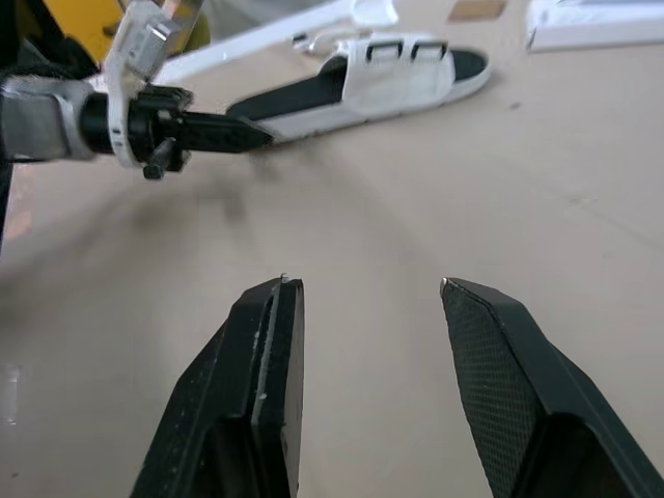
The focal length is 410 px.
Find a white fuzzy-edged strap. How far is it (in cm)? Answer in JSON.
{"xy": [399, 72], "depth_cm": 38.9}
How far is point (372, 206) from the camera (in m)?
0.309
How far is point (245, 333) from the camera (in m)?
0.069
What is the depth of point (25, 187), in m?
0.428
